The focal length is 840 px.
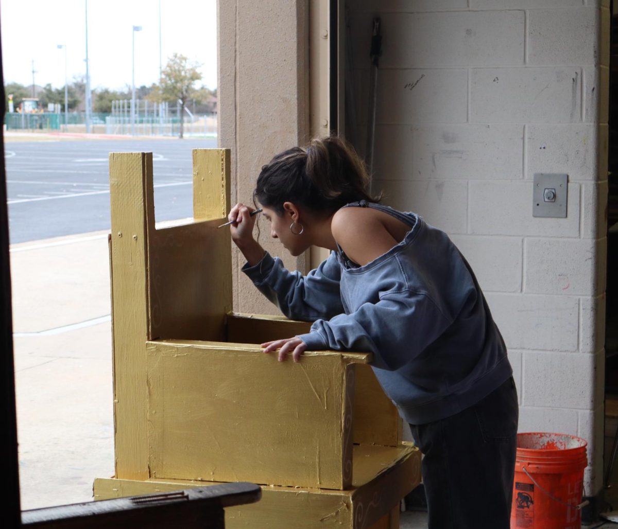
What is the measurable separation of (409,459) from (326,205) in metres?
0.68

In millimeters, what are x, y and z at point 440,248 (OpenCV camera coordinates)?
(314, -39, 1994)

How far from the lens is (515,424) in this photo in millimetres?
2080

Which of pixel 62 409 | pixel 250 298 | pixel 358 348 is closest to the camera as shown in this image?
pixel 358 348

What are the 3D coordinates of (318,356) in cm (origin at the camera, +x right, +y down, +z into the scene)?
(2, 19, 172)

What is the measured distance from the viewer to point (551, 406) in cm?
333

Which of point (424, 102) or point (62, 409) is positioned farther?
point (62, 409)

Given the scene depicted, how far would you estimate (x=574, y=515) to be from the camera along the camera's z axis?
10.4ft

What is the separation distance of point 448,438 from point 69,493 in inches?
93.9

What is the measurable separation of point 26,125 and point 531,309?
149 ft

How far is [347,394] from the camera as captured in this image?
5.67ft

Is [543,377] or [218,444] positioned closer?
[218,444]

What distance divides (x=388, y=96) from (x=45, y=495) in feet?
7.60

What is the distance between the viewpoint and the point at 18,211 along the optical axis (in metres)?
13.3

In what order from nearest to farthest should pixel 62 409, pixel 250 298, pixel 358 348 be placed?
pixel 358 348
pixel 250 298
pixel 62 409

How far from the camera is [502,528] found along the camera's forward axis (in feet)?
6.64

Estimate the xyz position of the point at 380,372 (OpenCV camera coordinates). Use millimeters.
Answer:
(174, 263, 2033)

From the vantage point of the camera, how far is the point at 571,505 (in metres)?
3.14

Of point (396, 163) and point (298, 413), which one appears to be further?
point (396, 163)

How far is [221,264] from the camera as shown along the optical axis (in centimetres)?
232

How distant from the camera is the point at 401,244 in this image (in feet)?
6.08

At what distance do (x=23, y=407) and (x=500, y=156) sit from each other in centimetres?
324

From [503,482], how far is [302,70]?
1.67 metres
